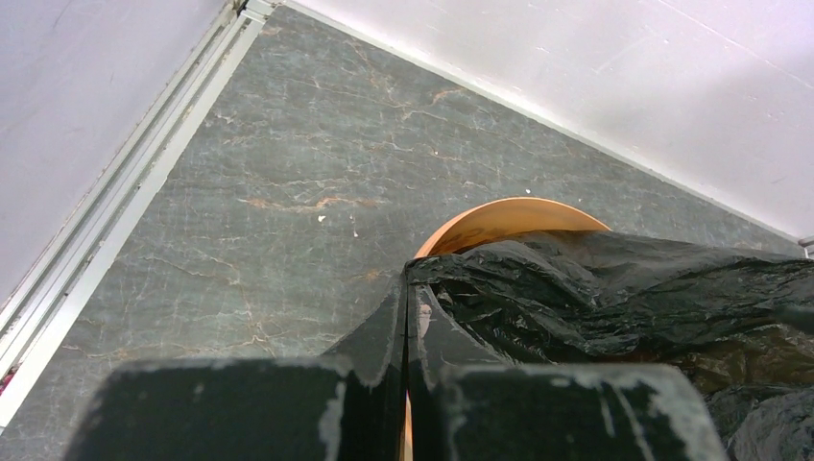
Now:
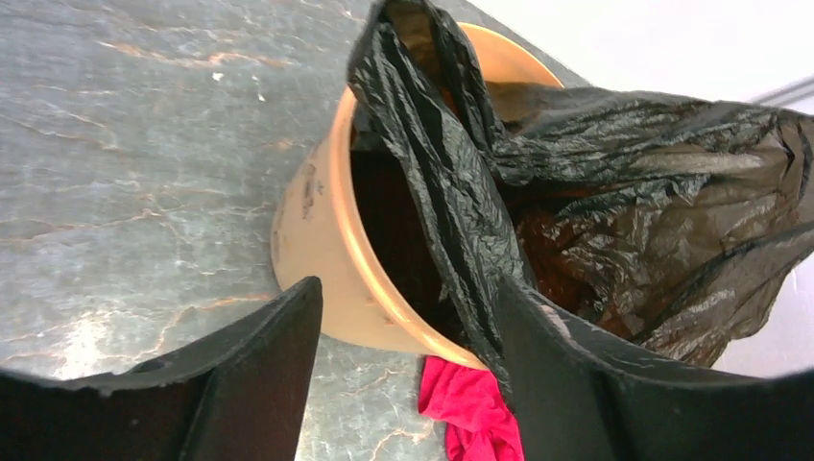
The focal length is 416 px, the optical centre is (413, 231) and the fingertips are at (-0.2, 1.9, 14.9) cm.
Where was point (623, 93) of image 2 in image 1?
[718, 249]
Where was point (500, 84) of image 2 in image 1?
[569, 230]
